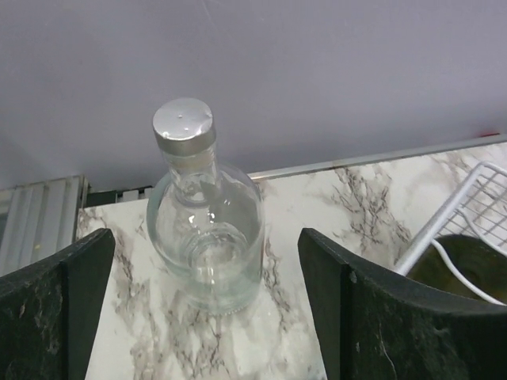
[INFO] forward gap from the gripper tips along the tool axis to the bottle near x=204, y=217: 0.061m.
